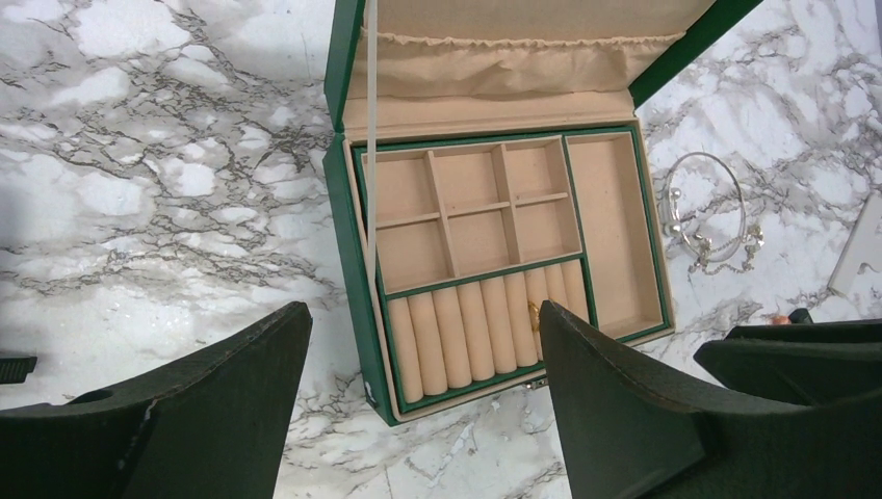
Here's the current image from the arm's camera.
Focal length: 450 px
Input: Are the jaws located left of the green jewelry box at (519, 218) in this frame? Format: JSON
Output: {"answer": true}
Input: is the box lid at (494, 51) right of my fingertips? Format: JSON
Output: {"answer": true}
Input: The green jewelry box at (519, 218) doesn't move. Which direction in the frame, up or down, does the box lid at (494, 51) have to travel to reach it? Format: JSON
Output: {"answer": "down"}
